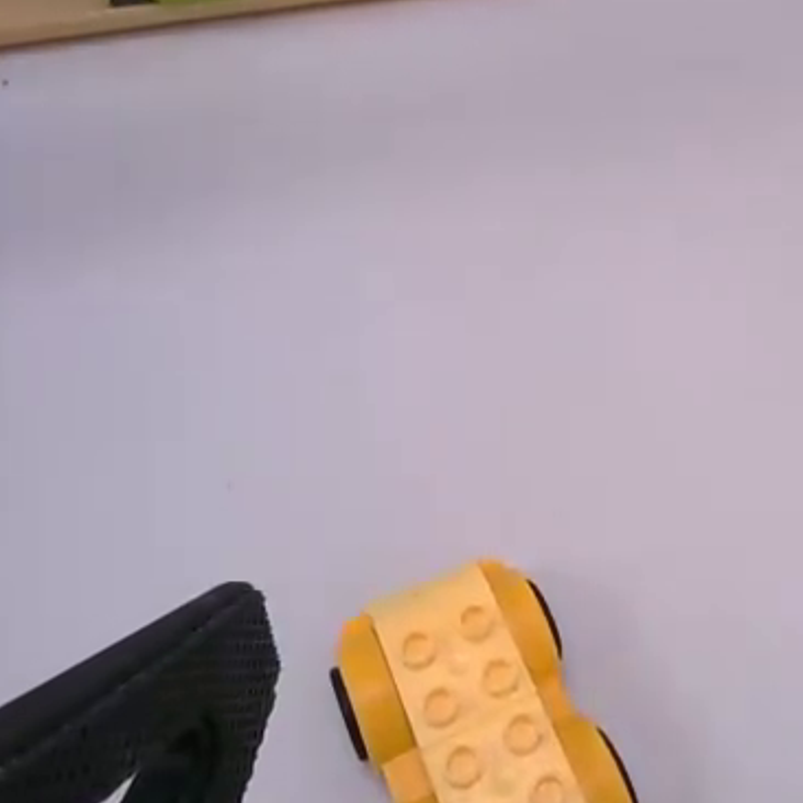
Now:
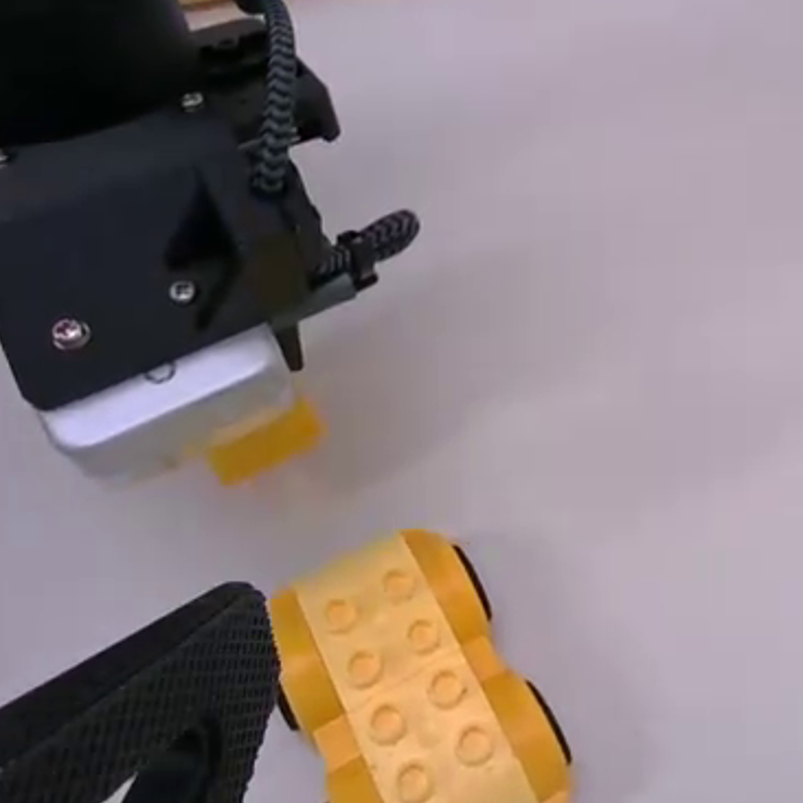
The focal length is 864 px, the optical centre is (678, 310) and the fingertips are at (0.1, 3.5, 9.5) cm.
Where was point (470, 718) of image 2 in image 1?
[545, 767]
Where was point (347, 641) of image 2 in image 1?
[424, 676]
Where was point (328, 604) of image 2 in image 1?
[407, 637]
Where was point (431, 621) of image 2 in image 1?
[508, 662]
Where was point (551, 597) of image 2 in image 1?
[619, 638]
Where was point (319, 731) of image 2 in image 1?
[388, 765]
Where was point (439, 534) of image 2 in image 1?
[516, 568]
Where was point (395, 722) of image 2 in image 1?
[471, 766]
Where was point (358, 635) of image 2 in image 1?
[436, 671]
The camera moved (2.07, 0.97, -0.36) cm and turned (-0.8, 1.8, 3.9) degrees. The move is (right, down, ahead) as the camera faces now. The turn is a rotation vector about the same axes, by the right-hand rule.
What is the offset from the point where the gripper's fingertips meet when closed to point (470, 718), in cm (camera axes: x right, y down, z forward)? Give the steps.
Same point in image 1: (545, 767)
Lens distortion: small
With the camera's turn undone = (545, 767) rotated by (0.8, -1.8, -3.9) degrees = (549, 763)
Parallax in x = 549 - 470 = 79 px
Pixels from centre = 549 - 678 = -129 px
Depth = (focal length · move right - pixels from centre · move ahead) / parallax = (864 · 2.07 - (-129) · (-0.36)) / 79 = (1788.48 - 46.44) / 79 = 1742.04 / 79 = 22.1 cm
Right of the camera = (x - centre x) · depth / focal length = (470 - 678) · 22.1 / 864 = -5.3 cm
Down from the camera = (y - centre y) · depth / focal length = (718 - 310) · 22.1 / 864 = 10.4 cm
Offset = (right, down, depth) - fingertips = (-5.3, 10.4, 22.1) - (0.1, 3.5, 9.5) = (-5.4, 6.9, 12.6) cm
If I closed now, would that point be between the fingertips? no
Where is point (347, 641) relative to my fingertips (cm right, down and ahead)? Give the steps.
Same point in image 1: (424, 676)
Lens distortion: small
With the camera's turn undone = (424, 676) rotated by (0.8, -1.8, -3.9) degrees = (421, 683)
Parallax in x = 421 - 347 = 74 px
Pixels from centre = 421 - 678 = -257 px
Depth = (focal length · move right - pixels from centre · move ahead) / parallax = (864 · 2.07 - (-257) · (-0.36)) / 74 = (1788.48 - 92.52) / 74 = 1695.96 / 74 = 22.9 cm
Right of the camera = (x - centre x) · depth / focal length = (347 - 678) · 22.9 / 864 = -8.8 cm
Down from the camera = (y - centre y) · depth / focal length = (641 - 310) · 22.9 / 864 = 8.8 cm
Offset = (right, down, depth) - fingertips = (-8.8, 8.8, 22.9) - (0.1, 3.5, 9.5) = (-8.9, 5.3, 13.4) cm
If I closed now, would that point be between the fingertips? no
